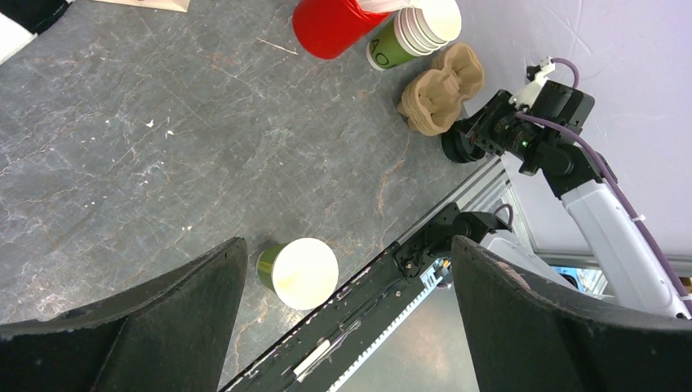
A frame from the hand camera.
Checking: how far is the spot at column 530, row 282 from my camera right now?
The depth is 9.3 cm.

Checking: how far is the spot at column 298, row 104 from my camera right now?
The depth is 57.5 cm.

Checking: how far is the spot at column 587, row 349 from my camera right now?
The depth is 6.2 cm.

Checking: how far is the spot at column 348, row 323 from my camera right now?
The depth is 59.1 cm.

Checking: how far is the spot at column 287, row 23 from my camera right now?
The depth is 57.6 cm.

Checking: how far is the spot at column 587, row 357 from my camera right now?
The depth is 6.2 cm.

